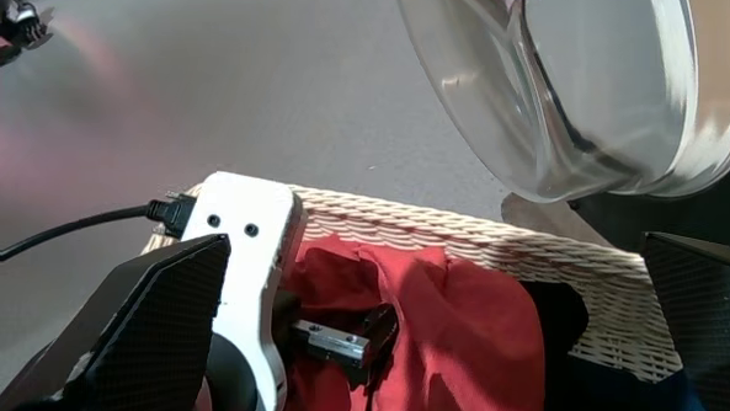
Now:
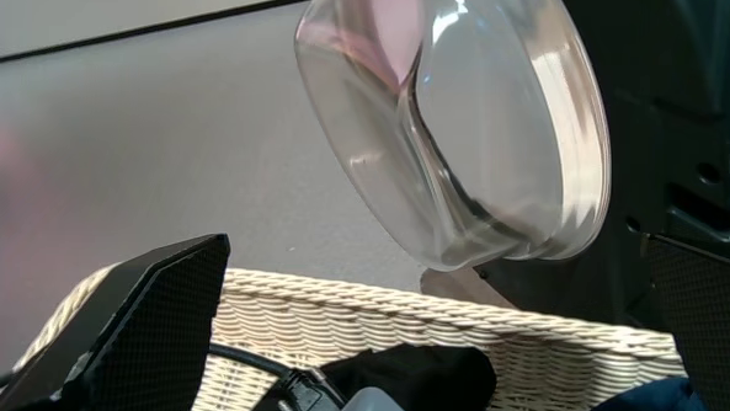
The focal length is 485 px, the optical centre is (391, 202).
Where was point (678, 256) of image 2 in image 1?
on the gripper
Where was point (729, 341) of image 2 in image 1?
on the gripper
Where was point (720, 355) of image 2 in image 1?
on the gripper
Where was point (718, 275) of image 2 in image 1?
on the gripper
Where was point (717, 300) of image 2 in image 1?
on the gripper
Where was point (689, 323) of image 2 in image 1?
on the gripper
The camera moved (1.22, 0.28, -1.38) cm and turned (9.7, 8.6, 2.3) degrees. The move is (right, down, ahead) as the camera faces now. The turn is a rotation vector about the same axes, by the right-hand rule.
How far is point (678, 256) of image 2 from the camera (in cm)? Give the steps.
In image 1: it moves with the camera, so can't triangulate
Depth by eye: about 9.1 cm
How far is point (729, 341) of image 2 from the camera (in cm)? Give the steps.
In image 1: it moves with the camera, so can't triangulate
Depth by eye: about 7.9 cm
